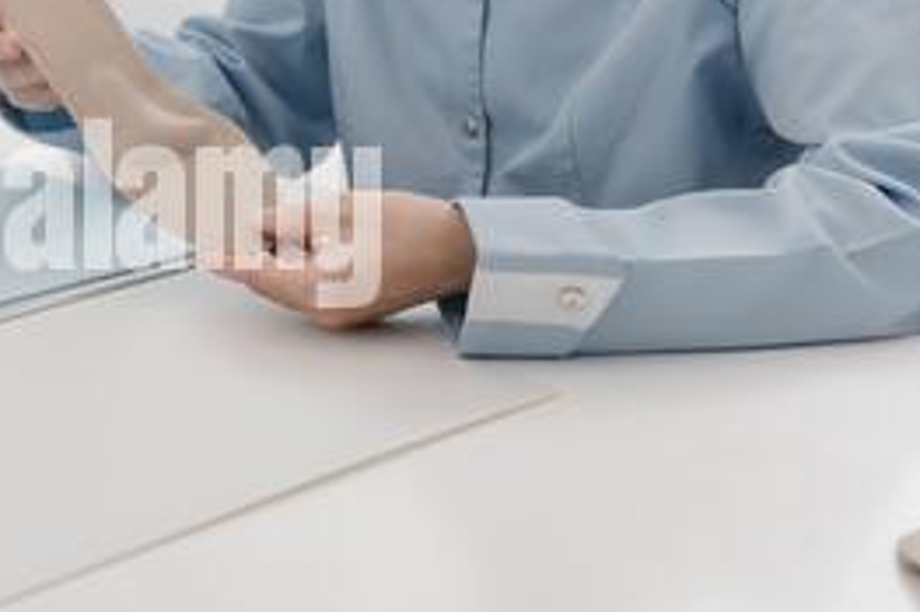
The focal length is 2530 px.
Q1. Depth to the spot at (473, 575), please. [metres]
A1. 0.856 m

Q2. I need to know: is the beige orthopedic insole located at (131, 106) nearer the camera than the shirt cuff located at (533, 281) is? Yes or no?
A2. no

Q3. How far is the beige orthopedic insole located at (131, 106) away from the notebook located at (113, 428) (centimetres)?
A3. 24.9 cm

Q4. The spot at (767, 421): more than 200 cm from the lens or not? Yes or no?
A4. no

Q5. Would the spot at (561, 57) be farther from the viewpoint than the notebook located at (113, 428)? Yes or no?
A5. yes

